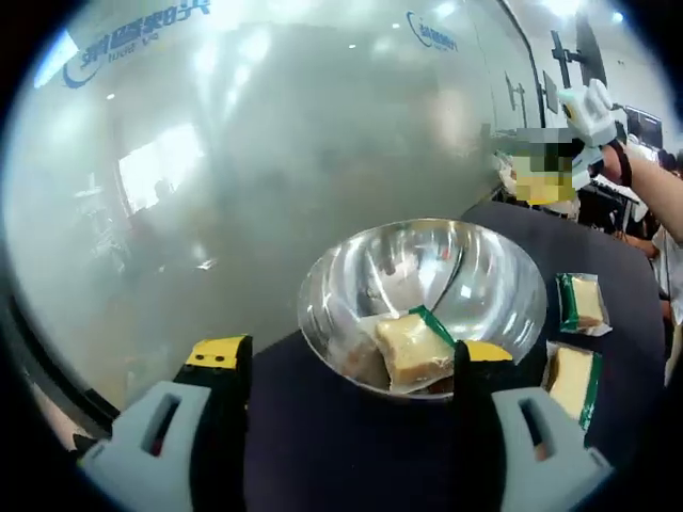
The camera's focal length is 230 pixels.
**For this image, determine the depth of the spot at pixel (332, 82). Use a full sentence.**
Along the camera's viewing axis, the spot at pixel (332, 82) is 29.2 centimetres out.

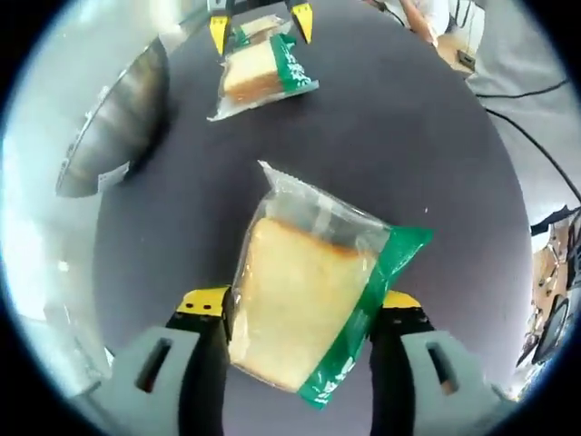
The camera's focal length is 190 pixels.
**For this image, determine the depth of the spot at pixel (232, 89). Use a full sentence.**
Along the camera's viewing axis, the spot at pixel (232, 89) is 17.0 centimetres out.

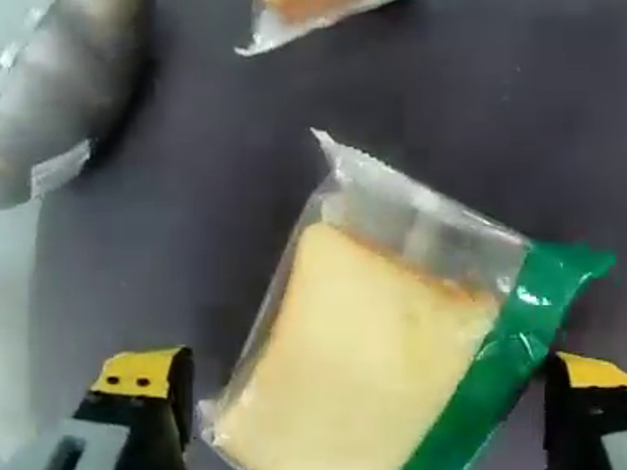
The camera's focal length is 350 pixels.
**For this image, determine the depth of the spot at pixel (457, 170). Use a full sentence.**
Along the camera's viewing axis, the spot at pixel (457, 170) is 13.0 centimetres out.

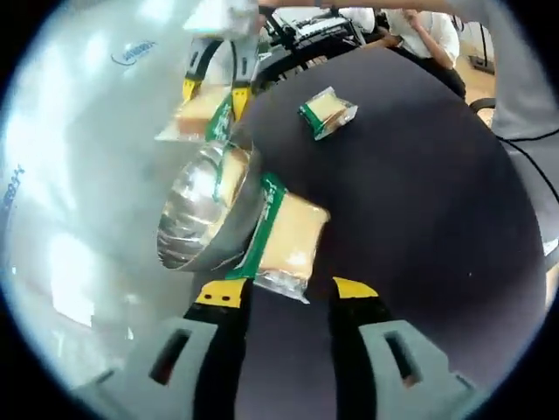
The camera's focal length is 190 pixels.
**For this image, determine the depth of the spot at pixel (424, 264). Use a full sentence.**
Along the camera's viewing axis, the spot at pixel (424, 264) is 16.4 centimetres out.

